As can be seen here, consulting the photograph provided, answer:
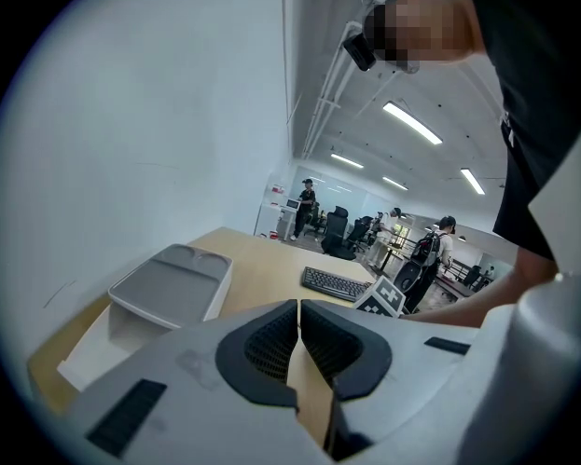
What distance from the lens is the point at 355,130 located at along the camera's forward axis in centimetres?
340.1

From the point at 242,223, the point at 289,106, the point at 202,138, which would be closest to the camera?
the point at 202,138

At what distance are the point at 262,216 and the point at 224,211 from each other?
1113 mm

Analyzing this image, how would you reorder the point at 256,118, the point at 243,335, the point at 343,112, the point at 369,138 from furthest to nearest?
the point at 369,138 → the point at 343,112 → the point at 256,118 → the point at 243,335

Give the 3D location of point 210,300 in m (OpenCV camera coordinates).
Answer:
(-0.151, 0.128, 0.231)

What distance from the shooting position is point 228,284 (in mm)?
361

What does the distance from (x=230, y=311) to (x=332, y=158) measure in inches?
202.36

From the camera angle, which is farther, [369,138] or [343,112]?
[369,138]

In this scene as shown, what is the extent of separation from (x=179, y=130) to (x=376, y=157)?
5.607 metres

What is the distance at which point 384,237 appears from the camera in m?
3.028

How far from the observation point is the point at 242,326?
0.227ft

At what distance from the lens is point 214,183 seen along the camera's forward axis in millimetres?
624

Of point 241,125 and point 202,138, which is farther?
point 241,125

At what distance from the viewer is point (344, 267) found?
796 millimetres

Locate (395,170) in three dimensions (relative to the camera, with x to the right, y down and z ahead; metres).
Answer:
(3.767, -2.256, 4.086)

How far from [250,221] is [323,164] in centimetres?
393.5

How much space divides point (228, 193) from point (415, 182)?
6.085 m

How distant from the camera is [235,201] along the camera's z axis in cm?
98.5

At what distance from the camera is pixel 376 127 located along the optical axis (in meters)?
2.832

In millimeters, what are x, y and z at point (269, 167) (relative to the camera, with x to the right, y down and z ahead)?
(-278, -839, 1708)

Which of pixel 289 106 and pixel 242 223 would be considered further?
pixel 289 106

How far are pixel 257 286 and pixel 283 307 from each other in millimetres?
380

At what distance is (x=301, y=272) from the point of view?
608 millimetres
